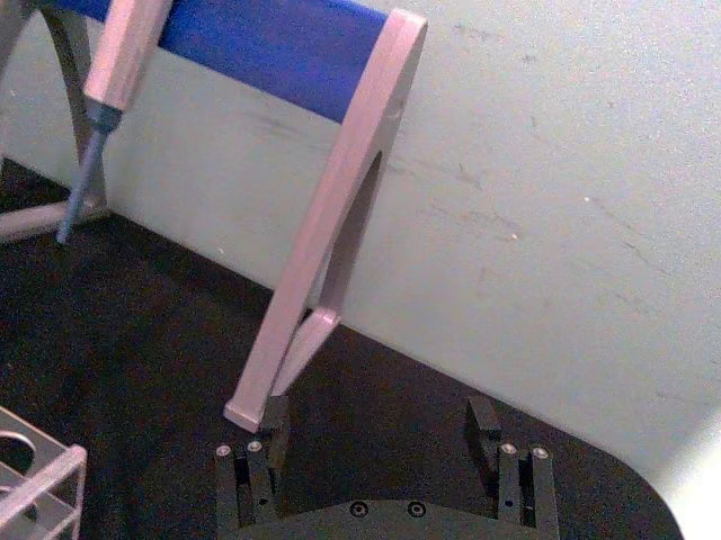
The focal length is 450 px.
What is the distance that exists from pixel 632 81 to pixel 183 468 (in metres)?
0.403

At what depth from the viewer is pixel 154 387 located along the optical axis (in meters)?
0.305

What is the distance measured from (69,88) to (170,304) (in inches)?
8.32

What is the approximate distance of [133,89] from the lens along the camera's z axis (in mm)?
276

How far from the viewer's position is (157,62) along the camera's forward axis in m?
0.427

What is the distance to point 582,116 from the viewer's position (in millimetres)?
338

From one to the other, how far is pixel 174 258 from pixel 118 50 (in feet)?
0.754

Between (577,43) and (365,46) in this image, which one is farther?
(577,43)

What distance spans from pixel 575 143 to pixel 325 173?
8.29 inches

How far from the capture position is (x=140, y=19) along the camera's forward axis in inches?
10.22

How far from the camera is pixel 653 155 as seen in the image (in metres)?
0.334

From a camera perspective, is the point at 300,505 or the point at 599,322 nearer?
the point at 300,505

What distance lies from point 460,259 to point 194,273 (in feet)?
0.846

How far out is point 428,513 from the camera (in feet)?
0.331

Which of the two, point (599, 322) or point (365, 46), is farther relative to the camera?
point (599, 322)

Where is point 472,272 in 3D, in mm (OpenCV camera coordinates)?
(104, 2, 402)

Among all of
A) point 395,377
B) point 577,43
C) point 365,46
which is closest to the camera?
point 365,46

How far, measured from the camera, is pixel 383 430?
0.341m

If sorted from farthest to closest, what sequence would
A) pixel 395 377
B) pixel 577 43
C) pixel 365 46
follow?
pixel 395 377 → pixel 577 43 → pixel 365 46

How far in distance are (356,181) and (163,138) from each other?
28.2 cm

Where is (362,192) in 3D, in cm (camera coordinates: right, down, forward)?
(0.3, -5.6, 32.4)

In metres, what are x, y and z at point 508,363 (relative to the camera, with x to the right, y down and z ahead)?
(0.143, 0.089, 0.419)

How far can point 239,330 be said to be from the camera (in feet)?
1.274
